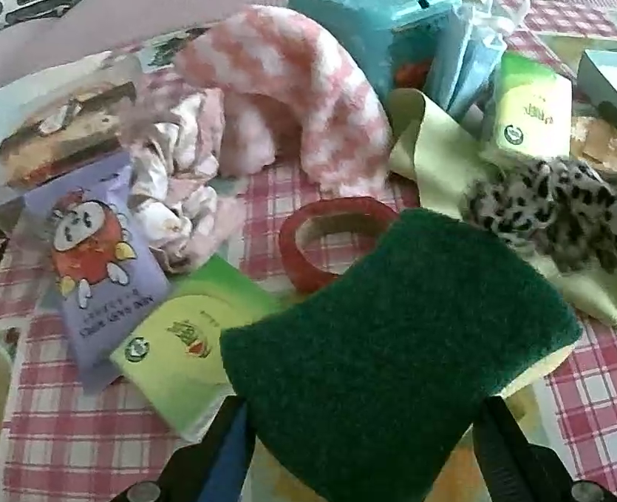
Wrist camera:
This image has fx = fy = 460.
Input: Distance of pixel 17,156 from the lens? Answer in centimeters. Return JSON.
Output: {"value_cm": 21.4}
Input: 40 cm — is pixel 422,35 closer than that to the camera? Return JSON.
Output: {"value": true}
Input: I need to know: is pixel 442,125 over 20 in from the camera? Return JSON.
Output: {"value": false}
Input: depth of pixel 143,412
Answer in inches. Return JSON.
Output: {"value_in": 6.9}
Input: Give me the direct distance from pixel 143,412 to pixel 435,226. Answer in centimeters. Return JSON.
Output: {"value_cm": 13.9}
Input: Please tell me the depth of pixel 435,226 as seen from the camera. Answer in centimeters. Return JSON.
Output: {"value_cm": 14.5}
